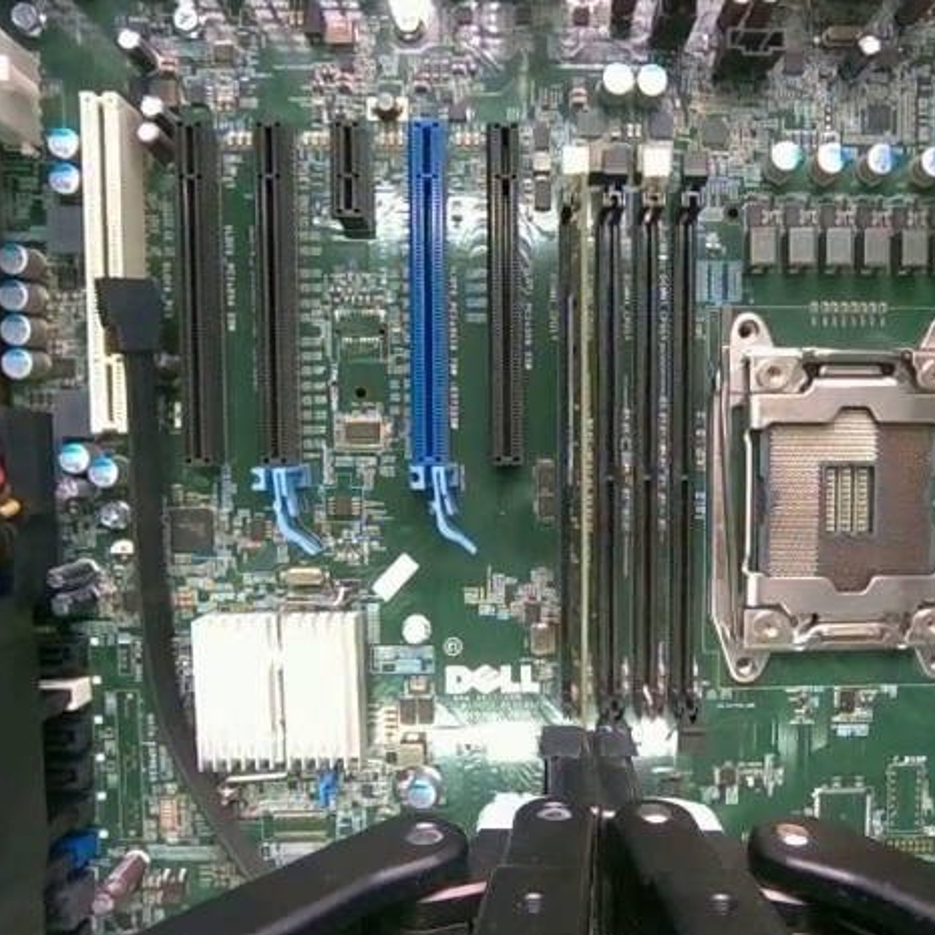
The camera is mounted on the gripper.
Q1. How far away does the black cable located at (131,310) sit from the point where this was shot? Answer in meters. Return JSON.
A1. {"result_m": 0.194}

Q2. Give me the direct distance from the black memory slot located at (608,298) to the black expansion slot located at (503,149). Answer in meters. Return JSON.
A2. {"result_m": 0.048}

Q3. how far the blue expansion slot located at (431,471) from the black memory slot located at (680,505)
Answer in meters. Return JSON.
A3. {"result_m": 0.069}

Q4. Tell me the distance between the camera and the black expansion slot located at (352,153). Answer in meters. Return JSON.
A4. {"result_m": 0.205}

